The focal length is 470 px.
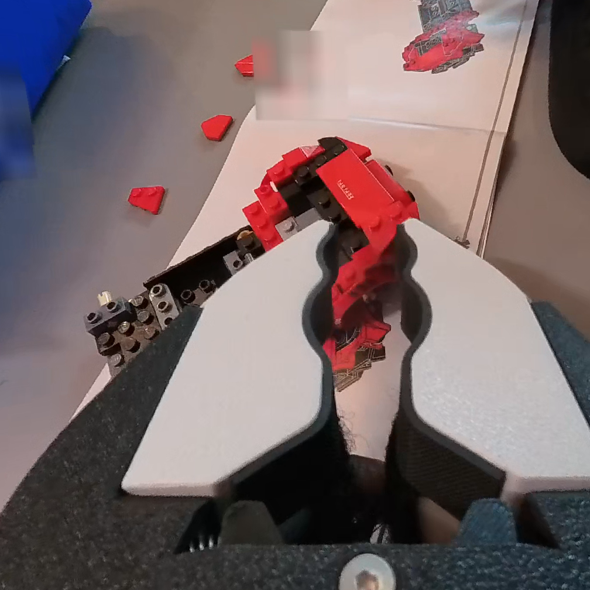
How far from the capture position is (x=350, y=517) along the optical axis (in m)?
0.148

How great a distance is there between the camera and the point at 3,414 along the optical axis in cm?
20.6

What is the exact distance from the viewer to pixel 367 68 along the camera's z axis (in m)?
0.244

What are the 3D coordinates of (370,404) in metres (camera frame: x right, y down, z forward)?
(0.027, 0.036, 0.162)

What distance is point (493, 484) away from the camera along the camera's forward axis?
63mm

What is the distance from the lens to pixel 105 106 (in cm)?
29.0

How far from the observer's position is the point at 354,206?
0.535ft

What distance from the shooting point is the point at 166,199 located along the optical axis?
0.240 metres

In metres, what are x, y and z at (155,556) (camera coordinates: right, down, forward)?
(-0.016, 0.031, 0.062)

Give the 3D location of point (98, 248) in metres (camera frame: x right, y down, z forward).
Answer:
(-0.088, -0.023, 0.235)

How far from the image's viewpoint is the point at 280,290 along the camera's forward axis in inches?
3.99

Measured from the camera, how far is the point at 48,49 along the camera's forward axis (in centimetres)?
30.2
